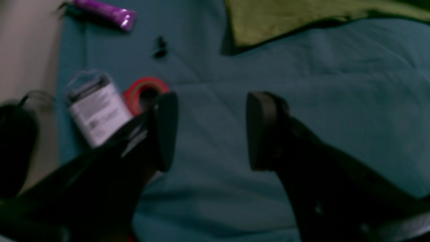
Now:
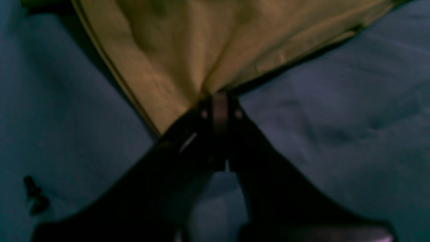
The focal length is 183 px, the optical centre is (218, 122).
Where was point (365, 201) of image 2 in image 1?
[330, 105]
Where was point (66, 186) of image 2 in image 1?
[180, 48]
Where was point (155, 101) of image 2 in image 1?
[244, 21]
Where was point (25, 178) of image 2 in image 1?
[159, 36]
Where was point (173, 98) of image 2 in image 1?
[252, 23]
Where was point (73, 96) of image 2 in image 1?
[201, 7]
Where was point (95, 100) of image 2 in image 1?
[211, 13]
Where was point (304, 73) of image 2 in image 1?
[316, 35]
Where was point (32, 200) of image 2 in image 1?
[158, 49]
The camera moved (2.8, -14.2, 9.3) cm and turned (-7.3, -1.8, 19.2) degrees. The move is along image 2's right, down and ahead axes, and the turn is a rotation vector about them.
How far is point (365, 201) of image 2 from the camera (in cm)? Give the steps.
Match in image 1: (330, 105)
Lens distortion: small
With the camera's turn undone = (330, 105) rotated by (7.3, 1.8, -19.2) degrees = (325, 42)
Parallax in y = 42 - 201 = -159 px
Pixels from centre = 42 - 122 = -80 px
Depth = (focal length * move down - pixels from centre * move ahead) / parallax = (183 * (-14.2) - (-80) * 9.3) / (-159) = (-2598.6 - (-744)) / (-159) = -1854.6 / (-159) = 11.7 cm
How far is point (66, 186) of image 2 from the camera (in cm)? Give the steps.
Match in image 1: (180, 48)
Lens distortion: small
With the camera's turn undone = (180, 48) rotated by (7.3, 1.8, -19.2) degrees = (157, 37)
Parallax in y = 37 - 186 = -149 px
Pixels from centre = 37 - 122 = -85 px
Depth = (focal length * move down - pixels from centre * move ahead) / parallax = (183 * (-14.2) - (-85) * 9.3) / (-149) = (-2598.6 - (-790.5)) / (-149) = -1808.1 / (-149) = 12.1 cm
